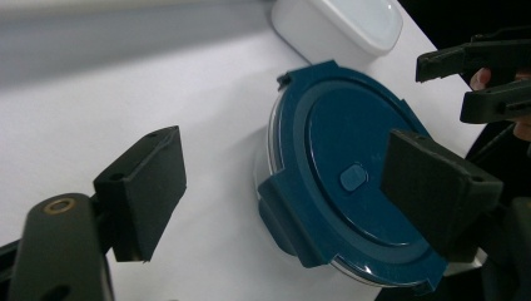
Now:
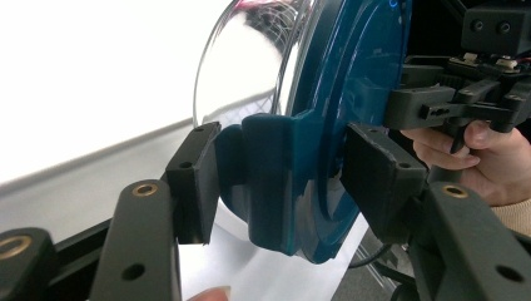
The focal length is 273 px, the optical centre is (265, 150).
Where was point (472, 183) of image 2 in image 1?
out of view
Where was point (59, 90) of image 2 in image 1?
out of view
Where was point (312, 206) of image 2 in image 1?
moved
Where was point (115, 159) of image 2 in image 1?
out of view
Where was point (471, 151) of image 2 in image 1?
out of view
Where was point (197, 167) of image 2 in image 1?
on the gripper
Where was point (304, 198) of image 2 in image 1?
moved
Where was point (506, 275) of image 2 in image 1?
on the gripper
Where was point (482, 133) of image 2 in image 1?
out of view
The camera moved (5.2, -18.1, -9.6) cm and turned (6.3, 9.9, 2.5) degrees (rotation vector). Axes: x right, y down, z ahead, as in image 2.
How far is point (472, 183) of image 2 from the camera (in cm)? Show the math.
Match in image 1: out of view, so can't triangulate
Depth by eye: about 25.0 cm
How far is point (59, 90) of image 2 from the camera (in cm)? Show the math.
Match in image 1: out of view, so can't triangulate
Depth by eye: about 35.8 cm
